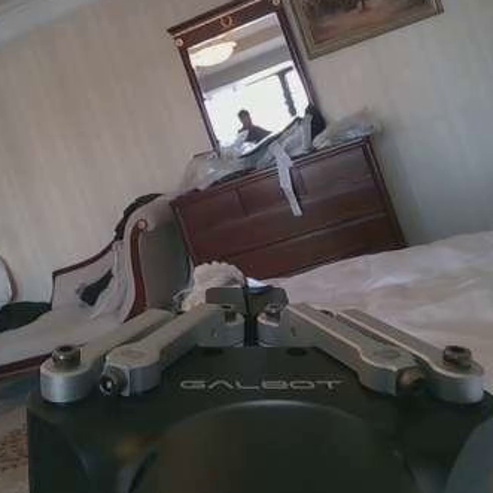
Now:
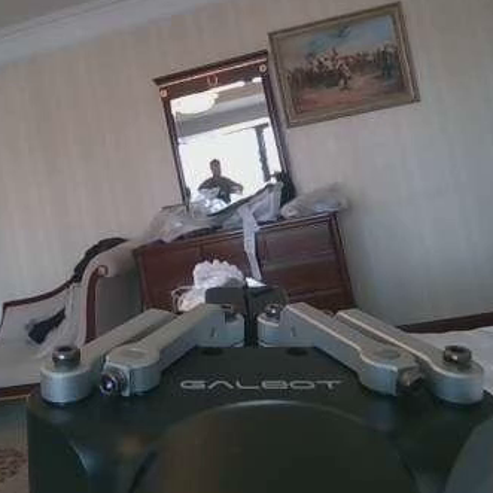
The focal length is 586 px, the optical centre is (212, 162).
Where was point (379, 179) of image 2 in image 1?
[409, 98]
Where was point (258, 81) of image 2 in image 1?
[273, 16]
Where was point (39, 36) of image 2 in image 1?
[47, 3]
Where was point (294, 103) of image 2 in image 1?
[312, 33]
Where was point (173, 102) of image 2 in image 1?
[190, 51]
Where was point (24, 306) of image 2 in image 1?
[73, 271]
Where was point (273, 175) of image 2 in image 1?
[300, 110]
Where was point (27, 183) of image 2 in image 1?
[58, 152]
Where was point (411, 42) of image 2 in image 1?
out of view
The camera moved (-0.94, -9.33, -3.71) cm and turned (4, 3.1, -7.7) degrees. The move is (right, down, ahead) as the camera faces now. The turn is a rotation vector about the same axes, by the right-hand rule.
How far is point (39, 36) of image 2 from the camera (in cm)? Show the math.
Match in image 1: (47, 3)
Lens distortion: small
Corrected for the turn = (47, 3) rotated by (-4, -3.1, 7.7) degrees = (36, 21)
Shift in y = 21 - 36 = -15 px
Pixels from centre = 21 - 162 = -141 px
Depth = (focal length × move down - pixels from centre × move ahead) / shift = (586 × (-9.33) - (-141) × (-3.71)) / (-15) = (-5467.38 - 523.11) / (-15) = -5990.49 / (-15) = 399.4 cm
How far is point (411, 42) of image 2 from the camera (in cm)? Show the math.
Match in image 1: out of view, so can't triangulate
Estimated depth ≈ 349.5 cm
